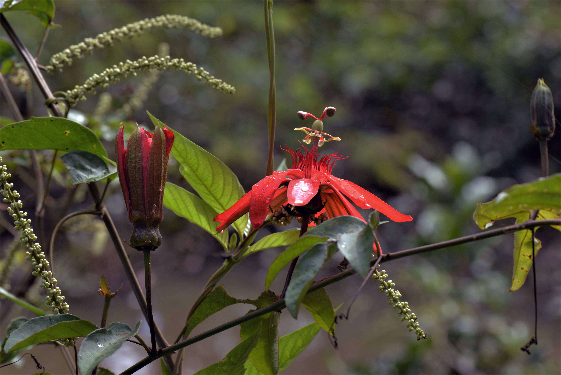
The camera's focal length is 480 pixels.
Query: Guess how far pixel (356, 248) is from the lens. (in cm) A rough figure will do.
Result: Estimated at 15 cm.
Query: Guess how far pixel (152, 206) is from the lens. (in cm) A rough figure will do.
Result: Estimated at 18 cm.
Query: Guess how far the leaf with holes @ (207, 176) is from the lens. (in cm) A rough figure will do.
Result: Estimated at 22 cm.
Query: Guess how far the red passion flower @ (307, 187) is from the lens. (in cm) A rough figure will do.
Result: Estimated at 19 cm.
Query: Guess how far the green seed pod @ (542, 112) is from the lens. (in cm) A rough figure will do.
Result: Estimated at 20 cm.
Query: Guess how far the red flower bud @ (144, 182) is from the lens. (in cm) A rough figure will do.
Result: Estimated at 18 cm.
